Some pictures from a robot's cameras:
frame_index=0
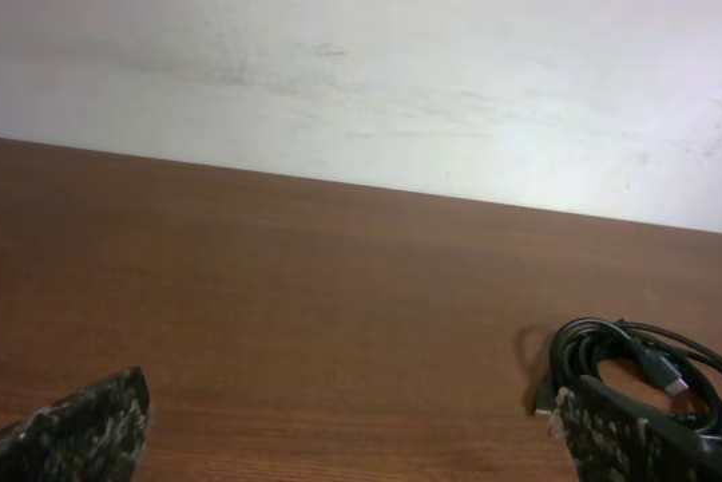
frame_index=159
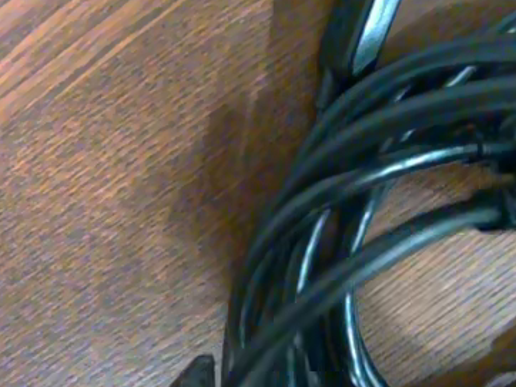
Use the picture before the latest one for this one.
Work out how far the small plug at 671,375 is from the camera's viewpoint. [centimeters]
Roughly 34.6 centimeters
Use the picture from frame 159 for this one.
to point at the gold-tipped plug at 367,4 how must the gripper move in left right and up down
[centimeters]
2.0 centimeters right / 7.0 centimeters up
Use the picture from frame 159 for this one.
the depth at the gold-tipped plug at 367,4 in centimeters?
Roughly 9.5 centimeters
